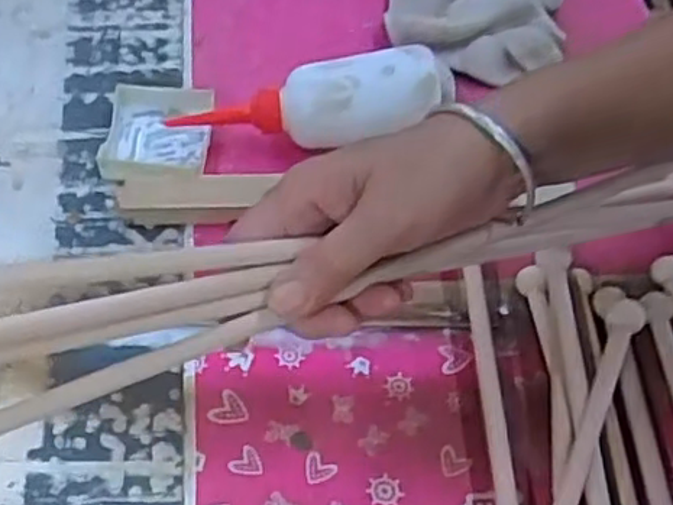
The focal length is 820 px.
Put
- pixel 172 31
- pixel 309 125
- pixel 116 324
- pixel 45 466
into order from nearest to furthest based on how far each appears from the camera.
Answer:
pixel 116 324 < pixel 45 466 < pixel 309 125 < pixel 172 31

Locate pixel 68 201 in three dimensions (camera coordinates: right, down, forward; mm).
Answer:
(-179, -34, 537)

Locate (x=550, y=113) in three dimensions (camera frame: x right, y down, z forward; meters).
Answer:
(0.090, -0.059, 0.377)

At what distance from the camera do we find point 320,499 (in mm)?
434

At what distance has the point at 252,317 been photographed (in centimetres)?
35.7

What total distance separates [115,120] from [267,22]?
15.7cm

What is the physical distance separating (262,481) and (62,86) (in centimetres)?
33.7

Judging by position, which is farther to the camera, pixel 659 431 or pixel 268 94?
pixel 268 94

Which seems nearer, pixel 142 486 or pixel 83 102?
pixel 142 486

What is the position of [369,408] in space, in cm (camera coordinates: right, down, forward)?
(1.8, 8.9, 46.9)

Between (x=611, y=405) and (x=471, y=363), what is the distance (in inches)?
3.26

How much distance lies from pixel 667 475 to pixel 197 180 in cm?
31.8

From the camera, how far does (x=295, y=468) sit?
1.453 feet

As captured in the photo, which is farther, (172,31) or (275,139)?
(172,31)

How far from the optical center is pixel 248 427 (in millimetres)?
454

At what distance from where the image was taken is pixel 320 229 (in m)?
0.376

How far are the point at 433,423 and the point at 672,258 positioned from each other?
0.594 ft

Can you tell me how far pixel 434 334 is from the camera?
0.500m

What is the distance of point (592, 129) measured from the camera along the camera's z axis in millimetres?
392

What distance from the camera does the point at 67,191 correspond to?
54.2 cm

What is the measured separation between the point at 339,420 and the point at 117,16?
37.5 centimetres

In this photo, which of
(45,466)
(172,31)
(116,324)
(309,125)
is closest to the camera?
(116,324)

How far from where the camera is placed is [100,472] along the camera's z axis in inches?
16.92
